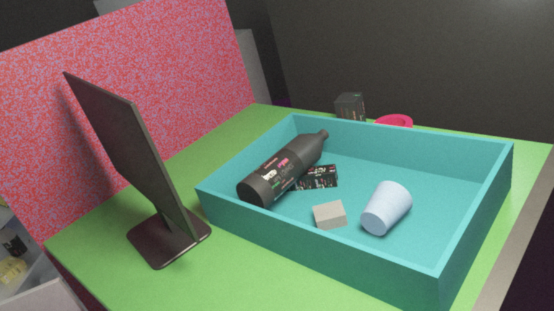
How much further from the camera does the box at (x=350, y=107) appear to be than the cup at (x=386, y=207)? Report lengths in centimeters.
37.8 centimetres
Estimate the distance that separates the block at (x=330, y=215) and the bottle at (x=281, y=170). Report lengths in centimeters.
15.6 centimetres
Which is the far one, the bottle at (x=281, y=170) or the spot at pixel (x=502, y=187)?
The bottle at (x=281, y=170)
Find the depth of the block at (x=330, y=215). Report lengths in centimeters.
89.6 centimetres
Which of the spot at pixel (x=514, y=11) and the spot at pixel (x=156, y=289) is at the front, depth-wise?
The spot at pixel (x=156, y=289)
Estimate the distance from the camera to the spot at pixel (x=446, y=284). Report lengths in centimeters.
62.9 centimetres
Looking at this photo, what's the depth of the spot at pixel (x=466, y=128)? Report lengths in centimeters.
135.5 centimetres
